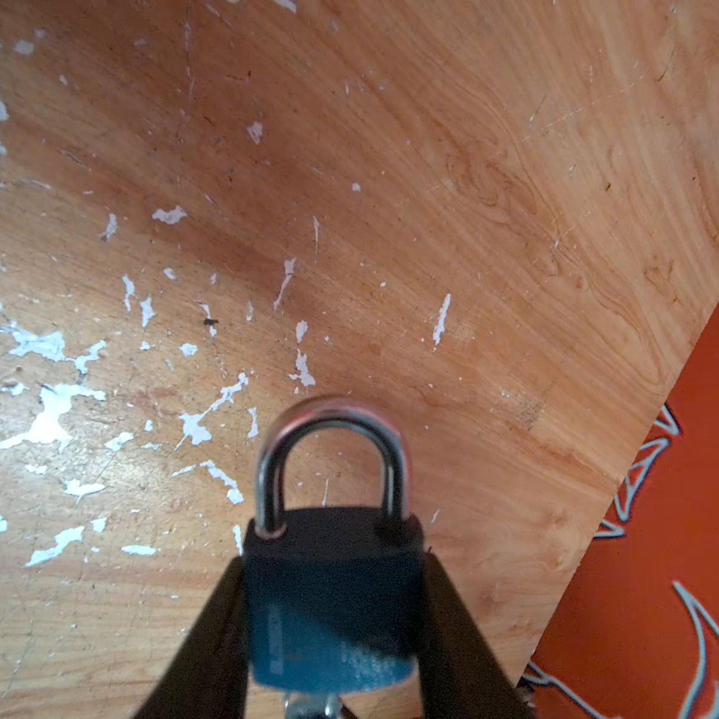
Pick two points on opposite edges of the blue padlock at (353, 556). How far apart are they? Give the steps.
Physical size ≈ 3.6 cm
Opposite edges: (242, 561), (424, 554)
Size in pixels = √((424 − 242)² + (561 − 554)²) = 182 px
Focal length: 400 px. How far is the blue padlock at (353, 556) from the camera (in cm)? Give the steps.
Distance = focal length × physical size / size in pixels = 400 × 3.6 / 182 = 7.9 cm
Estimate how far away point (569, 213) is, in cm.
26.8
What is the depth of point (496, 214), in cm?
23.4
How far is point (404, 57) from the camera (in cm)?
17.8
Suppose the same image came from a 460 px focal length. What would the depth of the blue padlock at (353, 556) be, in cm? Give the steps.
Distance = focal length × physical size / size in pixels = 460 × 3.6 / 182 = 9.1 cm
